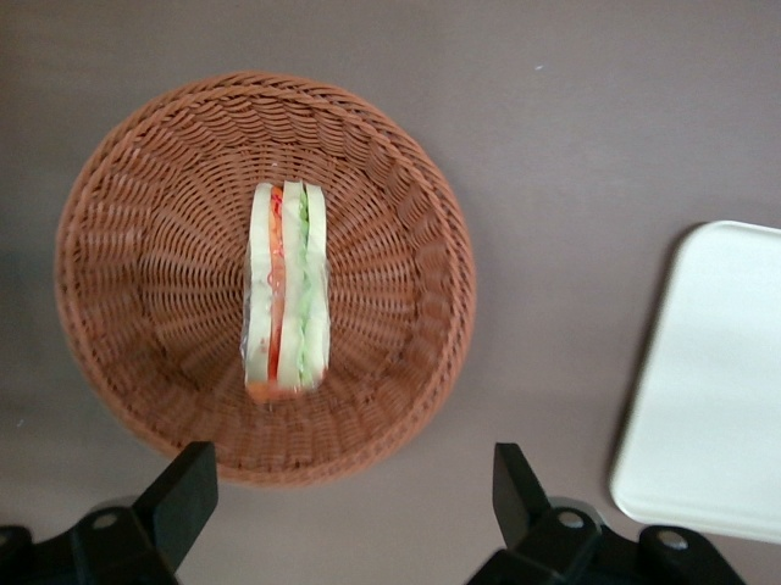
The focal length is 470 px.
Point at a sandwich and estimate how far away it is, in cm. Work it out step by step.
Position in the image: (289, 290)
Edge pixels: (285, 182), (285, 395)
Span in the image = 395 − 182 = 213 px
Physical span ≈ 14.7 cm
Depth = focal length × physical span / span in the image = 470 × 14.7 / 213 = 32.4 cm
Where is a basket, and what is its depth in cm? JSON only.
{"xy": [147, 244], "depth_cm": 36.6}
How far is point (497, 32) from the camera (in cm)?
34.8
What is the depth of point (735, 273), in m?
0.378
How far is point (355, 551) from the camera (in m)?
0.423
